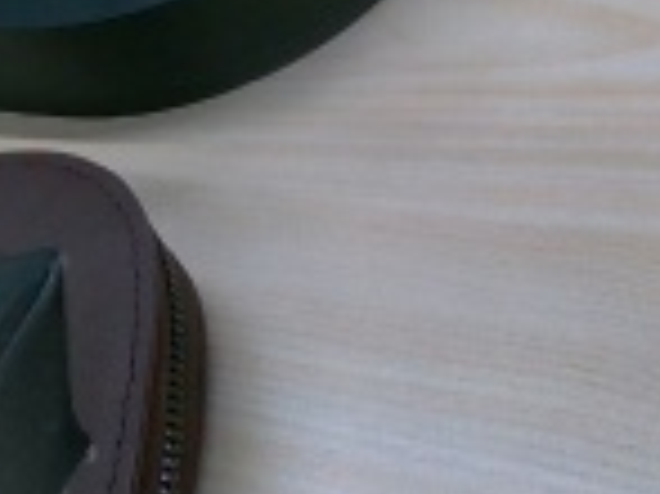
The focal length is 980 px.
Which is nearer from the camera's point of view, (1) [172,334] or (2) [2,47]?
(1) [172,334]

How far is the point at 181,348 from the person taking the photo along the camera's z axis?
166mm

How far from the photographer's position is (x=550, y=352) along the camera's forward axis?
0.169m

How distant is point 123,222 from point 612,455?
0.089 m

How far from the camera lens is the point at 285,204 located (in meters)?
0.203

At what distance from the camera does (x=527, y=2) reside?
0.716 ft

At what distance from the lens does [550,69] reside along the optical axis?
0.673ft

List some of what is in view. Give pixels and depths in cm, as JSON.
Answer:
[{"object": "brown zipped leather pouch", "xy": [24, 271], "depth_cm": 9.3}]

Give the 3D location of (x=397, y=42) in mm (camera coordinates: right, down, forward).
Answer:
(15, -46, 222)

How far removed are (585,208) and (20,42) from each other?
128 mm

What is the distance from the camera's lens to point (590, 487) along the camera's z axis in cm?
15.4

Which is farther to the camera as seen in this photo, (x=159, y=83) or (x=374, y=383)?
(x=159, y=83)

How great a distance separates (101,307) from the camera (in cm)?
16.0

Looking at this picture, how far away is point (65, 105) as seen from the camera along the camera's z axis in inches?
9.16

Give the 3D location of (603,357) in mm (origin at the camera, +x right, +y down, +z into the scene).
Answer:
(46, 19, 166)
